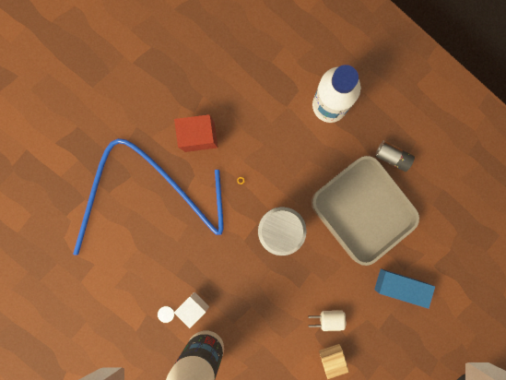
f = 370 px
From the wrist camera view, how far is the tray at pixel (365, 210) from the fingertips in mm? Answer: Roughly 443 millimeters.
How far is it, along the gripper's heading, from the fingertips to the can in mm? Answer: Roughly 290 millimeters.
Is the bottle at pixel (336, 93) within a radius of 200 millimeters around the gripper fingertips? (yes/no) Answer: No.
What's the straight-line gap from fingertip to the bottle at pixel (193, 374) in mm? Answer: Roughly 343 millimeters.
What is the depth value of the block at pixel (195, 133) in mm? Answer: Roughly 488 millimeters.
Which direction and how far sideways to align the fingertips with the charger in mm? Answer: Right 52 millimeters.
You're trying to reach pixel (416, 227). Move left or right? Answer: Right.
